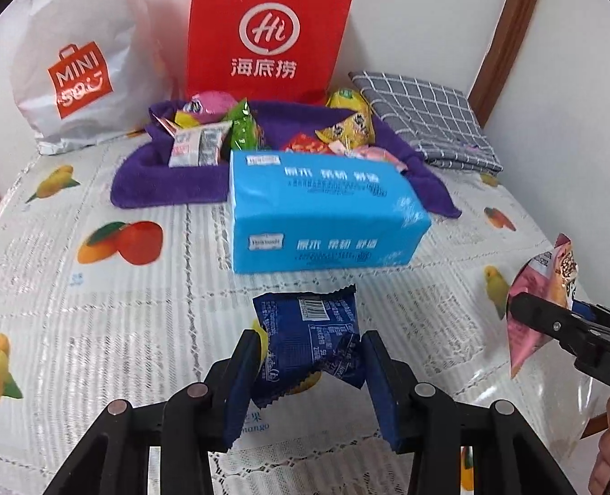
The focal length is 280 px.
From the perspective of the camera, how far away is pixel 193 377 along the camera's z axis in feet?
0.466

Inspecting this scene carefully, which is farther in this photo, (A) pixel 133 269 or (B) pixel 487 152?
(B) pixel 487 152

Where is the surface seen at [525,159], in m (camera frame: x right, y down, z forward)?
(0.543, -0.230, 0.504)

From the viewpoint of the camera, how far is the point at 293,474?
114 millimetres

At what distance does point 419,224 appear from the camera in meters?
0.205

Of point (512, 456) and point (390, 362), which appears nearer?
point (512, 456)

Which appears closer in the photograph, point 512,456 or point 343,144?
point 512,456

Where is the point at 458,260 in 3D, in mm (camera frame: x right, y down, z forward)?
(164, 12, 266)

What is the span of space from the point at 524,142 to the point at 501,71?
202 millimetres

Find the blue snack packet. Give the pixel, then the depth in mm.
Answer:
[310, 337], 108 mm

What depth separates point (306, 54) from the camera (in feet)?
1.119

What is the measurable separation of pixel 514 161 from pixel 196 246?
733 mm

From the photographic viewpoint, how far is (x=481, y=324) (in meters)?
0.208

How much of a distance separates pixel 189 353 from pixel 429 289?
19.9cm

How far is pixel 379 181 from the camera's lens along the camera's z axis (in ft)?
0.716

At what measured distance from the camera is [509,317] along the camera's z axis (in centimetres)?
14.3

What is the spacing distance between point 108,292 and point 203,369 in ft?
0.313

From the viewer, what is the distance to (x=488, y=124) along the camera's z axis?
0.587 m
